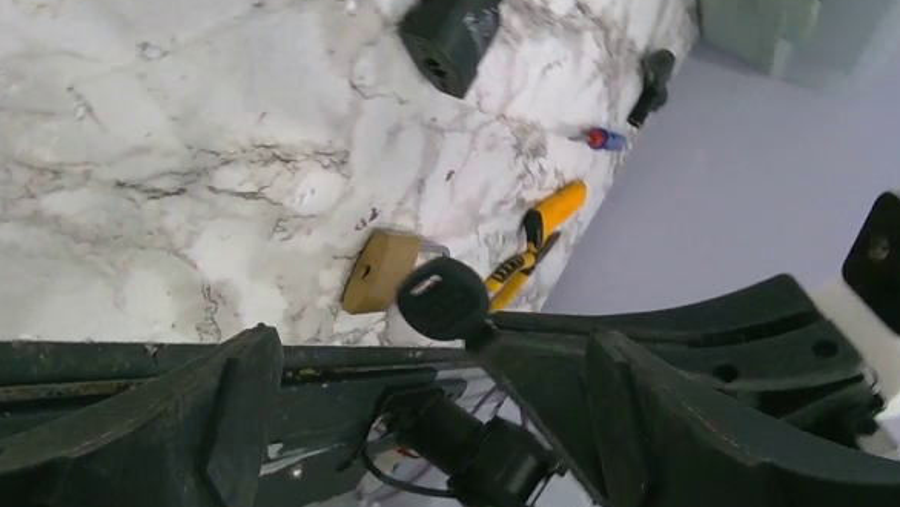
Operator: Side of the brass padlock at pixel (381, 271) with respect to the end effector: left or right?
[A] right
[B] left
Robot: B
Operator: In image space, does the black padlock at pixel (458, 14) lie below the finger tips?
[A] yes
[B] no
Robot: B
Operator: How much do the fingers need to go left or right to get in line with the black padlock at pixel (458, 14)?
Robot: Right 0.6 cm.
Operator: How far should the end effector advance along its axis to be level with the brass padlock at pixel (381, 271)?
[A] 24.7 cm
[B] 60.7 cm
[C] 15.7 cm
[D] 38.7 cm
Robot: C
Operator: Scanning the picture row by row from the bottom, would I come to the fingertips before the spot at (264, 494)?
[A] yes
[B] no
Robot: B
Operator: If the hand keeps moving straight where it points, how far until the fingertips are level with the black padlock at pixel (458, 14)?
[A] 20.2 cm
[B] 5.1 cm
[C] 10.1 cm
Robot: A
